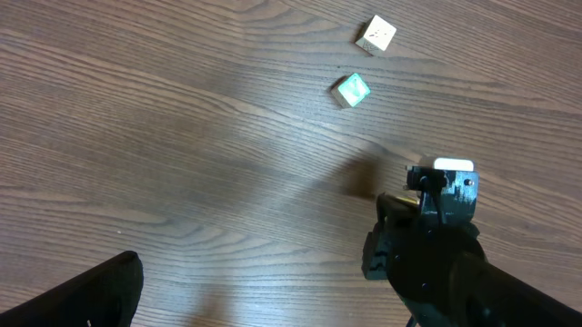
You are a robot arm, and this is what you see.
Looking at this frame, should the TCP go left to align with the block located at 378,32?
Nope.
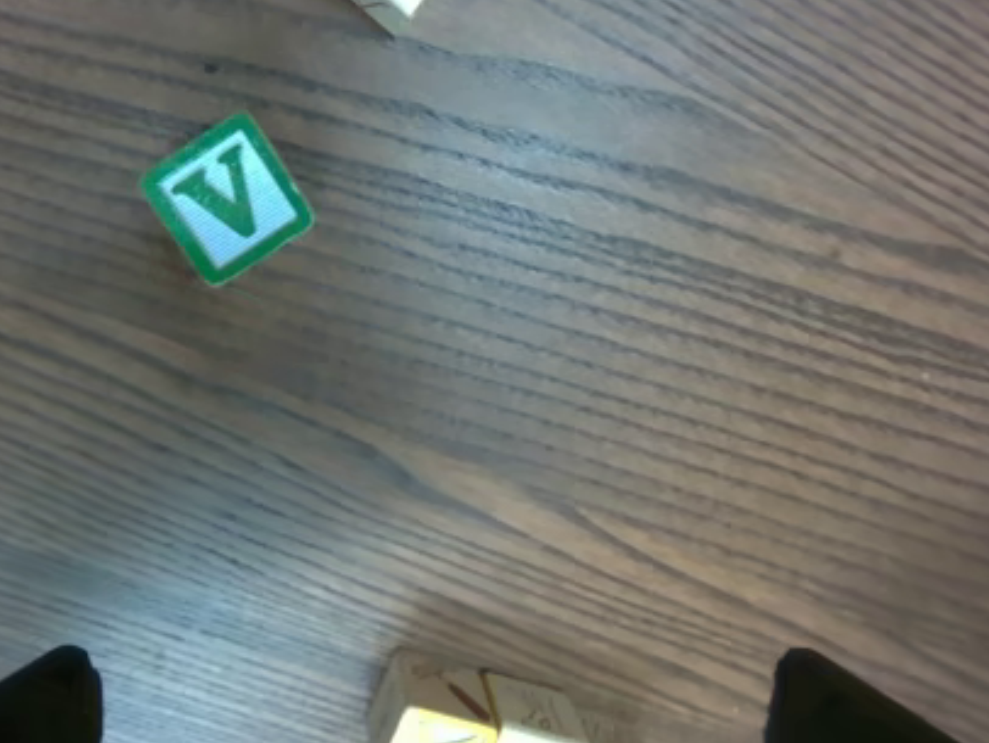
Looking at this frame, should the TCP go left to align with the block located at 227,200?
Yep.
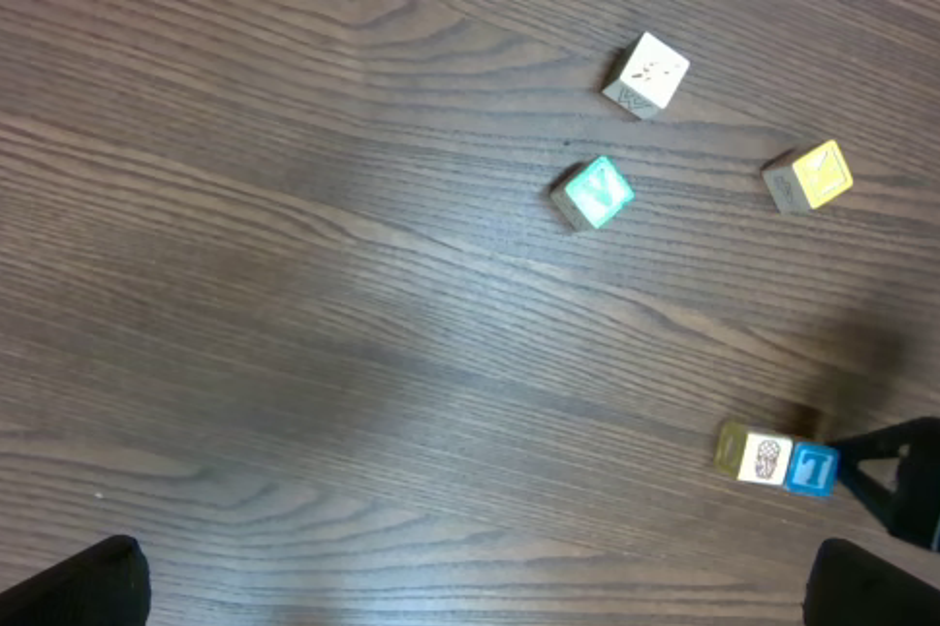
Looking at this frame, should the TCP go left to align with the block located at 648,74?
Nope.
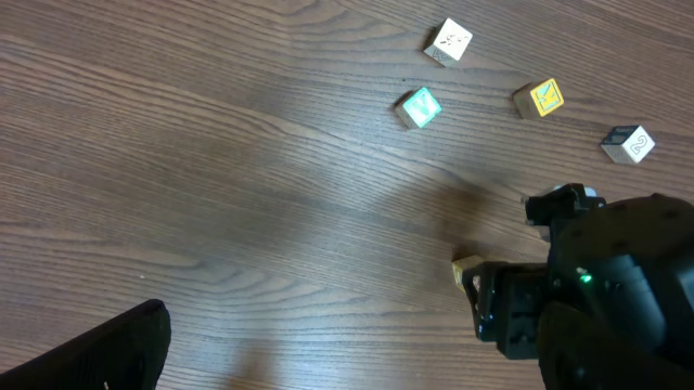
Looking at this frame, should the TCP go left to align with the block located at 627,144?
Nope.
